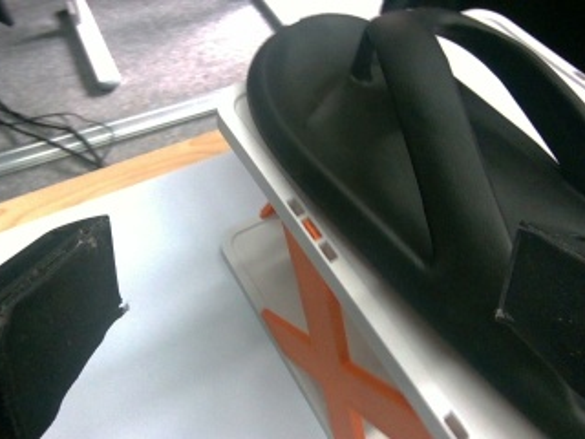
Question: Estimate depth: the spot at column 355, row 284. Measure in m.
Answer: 0.173 m

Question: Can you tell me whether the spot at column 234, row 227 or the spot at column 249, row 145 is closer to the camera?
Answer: the spot at column 249, row 145

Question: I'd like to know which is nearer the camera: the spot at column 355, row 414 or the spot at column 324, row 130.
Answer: the spot at column 324, row 130

